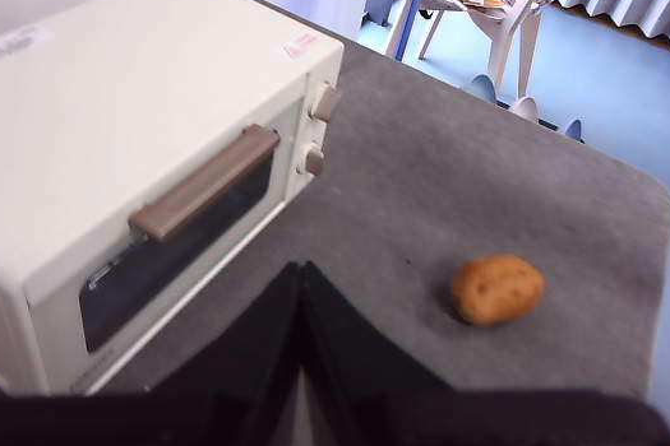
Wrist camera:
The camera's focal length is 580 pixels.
how far is the oven at (98, 166) in front of gripper along the direction its pointing

25 cm

Is the target, the oven at (98, 166), left or right of where the fingers are?

left

